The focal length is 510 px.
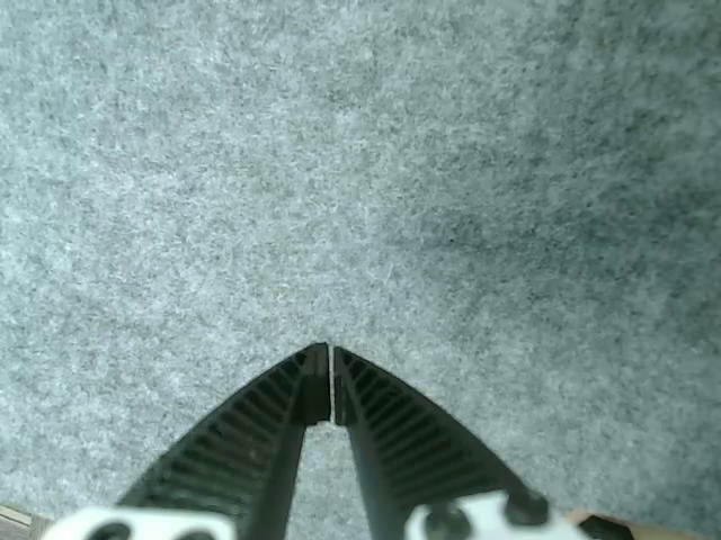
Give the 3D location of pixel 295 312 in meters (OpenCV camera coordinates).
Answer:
(-0.022, 0.014, 0.179)

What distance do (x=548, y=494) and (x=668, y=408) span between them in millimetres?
48

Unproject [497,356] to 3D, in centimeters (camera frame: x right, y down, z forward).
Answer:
(4.7, 2.8, 17.0)

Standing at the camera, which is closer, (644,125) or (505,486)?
(505,486)

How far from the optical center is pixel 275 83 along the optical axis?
16.4cm

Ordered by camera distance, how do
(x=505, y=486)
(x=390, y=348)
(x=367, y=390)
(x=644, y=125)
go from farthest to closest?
(x=390, y=348) → (x=644, y=125) → (x=367, y=390) → (x=505, y=486)

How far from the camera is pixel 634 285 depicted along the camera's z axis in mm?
158

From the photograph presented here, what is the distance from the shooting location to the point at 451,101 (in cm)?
15.6

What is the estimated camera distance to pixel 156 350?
192mm

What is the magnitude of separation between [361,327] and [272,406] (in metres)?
0.073

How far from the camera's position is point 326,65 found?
0.160 metres

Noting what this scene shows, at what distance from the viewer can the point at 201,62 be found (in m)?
0.167

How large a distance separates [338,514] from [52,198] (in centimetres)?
15.8

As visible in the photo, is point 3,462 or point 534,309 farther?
point 3,462

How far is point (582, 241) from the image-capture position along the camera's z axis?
15.8cm

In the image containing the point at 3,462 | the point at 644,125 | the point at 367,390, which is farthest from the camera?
the point at 3,462

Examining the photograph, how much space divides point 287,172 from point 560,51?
3.56 inches

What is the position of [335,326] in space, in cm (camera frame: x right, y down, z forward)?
(-0.8, 2.0, 17.8)

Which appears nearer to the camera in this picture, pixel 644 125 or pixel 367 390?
pixel 367 390

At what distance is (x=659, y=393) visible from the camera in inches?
6.42

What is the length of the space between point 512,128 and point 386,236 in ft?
0.167

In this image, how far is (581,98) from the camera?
0.494 feet

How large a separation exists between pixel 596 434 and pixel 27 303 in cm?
21.2
